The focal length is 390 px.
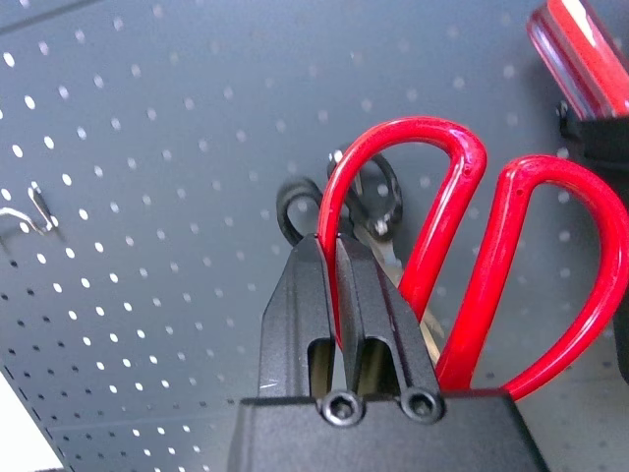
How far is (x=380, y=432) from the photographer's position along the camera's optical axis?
61mm

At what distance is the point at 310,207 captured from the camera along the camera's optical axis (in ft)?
0.819

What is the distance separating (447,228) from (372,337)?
43mm

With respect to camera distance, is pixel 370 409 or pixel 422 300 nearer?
pixel 370 409

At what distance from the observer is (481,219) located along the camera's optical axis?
24.9 centimetres

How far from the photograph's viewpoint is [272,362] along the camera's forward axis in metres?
0.079

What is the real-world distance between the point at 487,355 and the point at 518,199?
21.0 cm

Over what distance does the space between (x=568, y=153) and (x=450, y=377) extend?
181mm

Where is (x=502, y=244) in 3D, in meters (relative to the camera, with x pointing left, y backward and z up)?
(-0.052, -0.106, -0.002)

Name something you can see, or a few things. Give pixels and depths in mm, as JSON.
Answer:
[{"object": "black-handled scissors", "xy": [379, 196], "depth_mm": 240}]

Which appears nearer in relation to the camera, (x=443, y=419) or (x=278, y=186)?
(x=443, y=419)

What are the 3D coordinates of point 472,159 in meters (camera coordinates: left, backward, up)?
(-0.046, -0.111, 0.022)

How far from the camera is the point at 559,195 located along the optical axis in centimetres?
23.6

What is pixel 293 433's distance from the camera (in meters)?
0.060

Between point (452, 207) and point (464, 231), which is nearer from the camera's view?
point (452, 207)

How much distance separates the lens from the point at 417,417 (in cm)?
6.2

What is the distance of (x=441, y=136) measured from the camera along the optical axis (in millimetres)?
117

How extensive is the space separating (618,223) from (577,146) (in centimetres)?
12.9
